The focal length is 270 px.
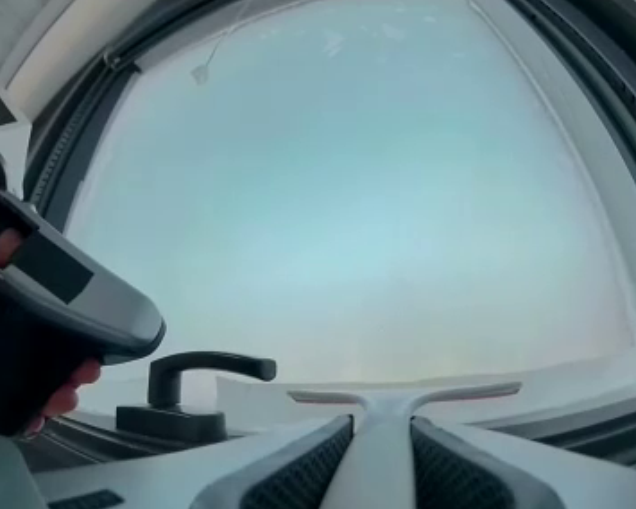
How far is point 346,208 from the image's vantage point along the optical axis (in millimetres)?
240

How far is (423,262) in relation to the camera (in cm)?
19.8

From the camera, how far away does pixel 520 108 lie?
0.213 metres

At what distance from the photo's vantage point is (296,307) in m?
0.224

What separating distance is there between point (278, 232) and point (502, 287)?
0.198 m

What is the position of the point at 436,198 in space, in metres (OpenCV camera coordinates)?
(0.097, -0.049, 0.212)

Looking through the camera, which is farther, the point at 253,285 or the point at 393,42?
the point at 393,42

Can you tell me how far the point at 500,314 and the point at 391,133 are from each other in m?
0.195

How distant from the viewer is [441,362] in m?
0.163

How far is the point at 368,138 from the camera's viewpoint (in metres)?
0.258

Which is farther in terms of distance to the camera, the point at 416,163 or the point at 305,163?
the point at 305,163

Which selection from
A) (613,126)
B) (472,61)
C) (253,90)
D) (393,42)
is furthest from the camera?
(253,90)

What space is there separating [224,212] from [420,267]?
0.208m

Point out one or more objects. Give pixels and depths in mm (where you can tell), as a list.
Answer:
- white handle [199,395]: 203 mm
- blade [405,396]

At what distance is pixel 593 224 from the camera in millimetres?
150

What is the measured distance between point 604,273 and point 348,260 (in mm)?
213

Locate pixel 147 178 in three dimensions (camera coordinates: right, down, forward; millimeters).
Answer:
(-253, -114, 385)

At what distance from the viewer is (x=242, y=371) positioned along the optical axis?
162 mm
